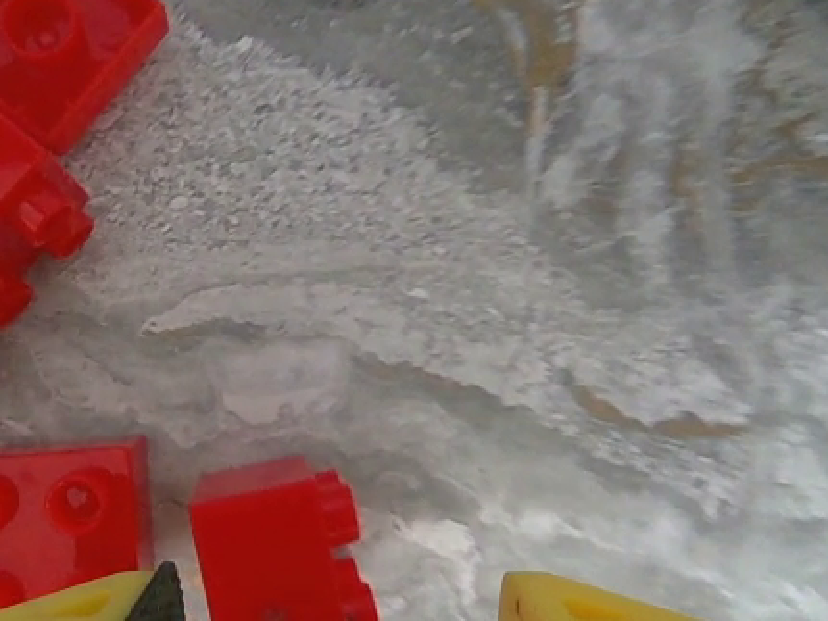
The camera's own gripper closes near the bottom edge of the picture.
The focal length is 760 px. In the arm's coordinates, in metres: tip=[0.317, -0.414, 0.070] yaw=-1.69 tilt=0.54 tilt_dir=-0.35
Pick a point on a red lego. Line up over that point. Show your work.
Red lego: pixel (291, 606)
Where the gripper would land: (318, 579)
Offset right in the picture: about -0.005 m
Offset up in the picture: about -0.004 m
Picture right, in the arm's axes = (cos(yaw), sin(yaw)) = (cos(-1.69), sin(-1.69)) = (-0.119, -0.993)
Picture up, in the arm's axes = (-sin(yaw), cos(yaw)) = (0.993, -0.119)
Move = offset right * picture right + offset up * picture up = -0.005 * (-0.119, -0.993) + (-0.004) * (0.993, -0.119) = (-0.003, 0.005) m
New position = tip + move = (0.317, -0.414) + (-0.003, 0.005) = (0.314, -0.409) m
Distance to move = sqrt((-0.003)^2 + 0.005^2) = 0.006 m
Lined up before moving (within 0.02 m)? 0.006 < 0.02, so yes
